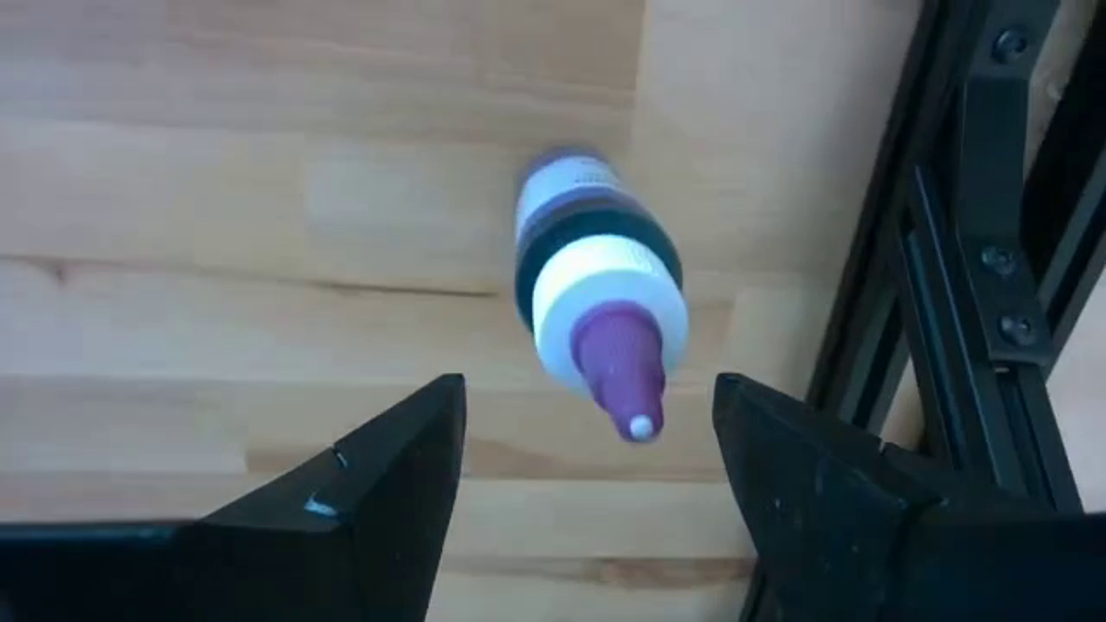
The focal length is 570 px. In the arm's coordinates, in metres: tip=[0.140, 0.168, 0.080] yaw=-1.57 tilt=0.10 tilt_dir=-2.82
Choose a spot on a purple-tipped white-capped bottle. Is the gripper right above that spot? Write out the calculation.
Purple-tipped white-capped bottle: pixel (593, 298)
Going straight down, the gripper lands at: (573, 245)
Gap right in the picture ≈ -0.004 m
Gap up in the picture ≈ 0.025 m, after correcting for the viewing angle (in raw pixels, the point is below the landing spot)
Picture right, in the arm's axes = (cos(yaw), sin(yaw)) = (cos(-1.57), sin(-1.57)) = (0.001, -1.000)
Picture up, in the arm's axes = (-sin(yaw), cos(yaw)) = (1.000, 0.001)
Move = gap right × picture right + gap up × picture up = -0.004 × (0.001, -1.000) + 0.025 × (1.000, 0.001) = (0.025, 0.004) m
New position = tip + move = (0.140, 0.168) + (0.025, 0.004) = (0.165, 0.172) m
Length of the move = √(0.025² + 0.004²) = 0.025 m
Lined up (within 0.02 m)? 0.025 ≥ 0.02, so no
